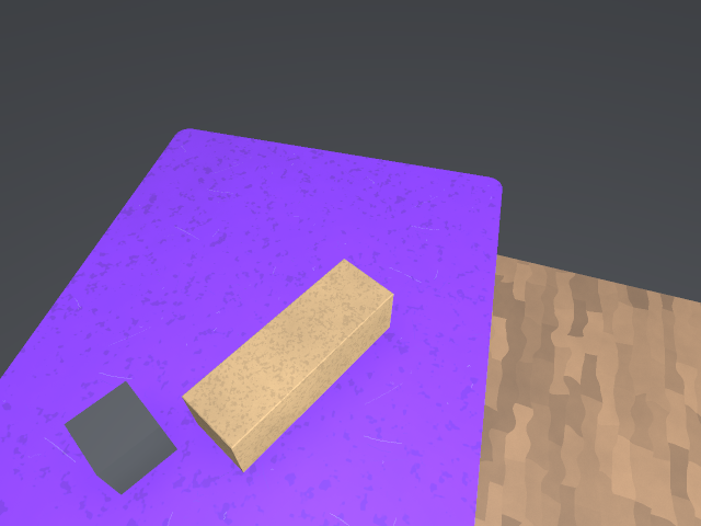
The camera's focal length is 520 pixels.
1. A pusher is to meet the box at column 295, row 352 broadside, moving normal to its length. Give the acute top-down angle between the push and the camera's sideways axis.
42°
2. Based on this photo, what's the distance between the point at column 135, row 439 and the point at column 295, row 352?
0.14 meters
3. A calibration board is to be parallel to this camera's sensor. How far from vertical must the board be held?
52°
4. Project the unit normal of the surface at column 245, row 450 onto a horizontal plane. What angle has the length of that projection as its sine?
90°
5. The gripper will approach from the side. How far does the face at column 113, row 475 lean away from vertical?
0°
